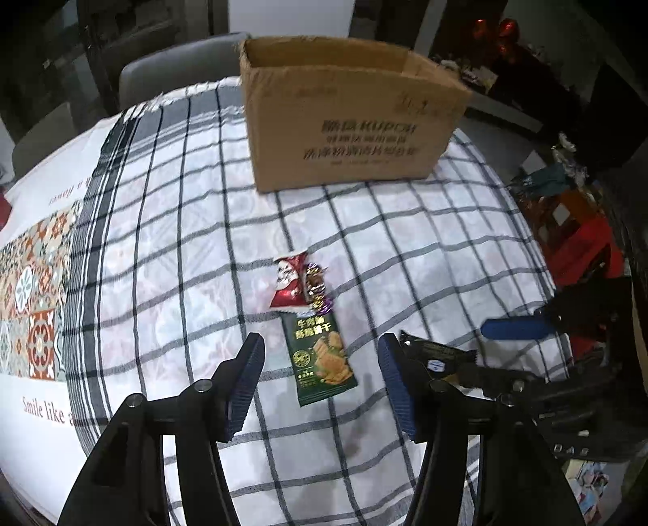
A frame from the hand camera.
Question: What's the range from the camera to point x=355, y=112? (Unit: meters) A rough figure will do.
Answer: roughly 0.19 m

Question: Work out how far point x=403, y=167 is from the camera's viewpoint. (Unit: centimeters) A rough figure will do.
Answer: roughly 28 cm

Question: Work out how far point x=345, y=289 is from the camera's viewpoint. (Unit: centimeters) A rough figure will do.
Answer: roughly 24 cm

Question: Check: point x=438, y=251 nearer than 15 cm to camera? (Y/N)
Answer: N

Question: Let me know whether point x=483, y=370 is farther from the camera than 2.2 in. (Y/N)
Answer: Y

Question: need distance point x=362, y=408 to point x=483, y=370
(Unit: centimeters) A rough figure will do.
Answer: roughly 12 cm

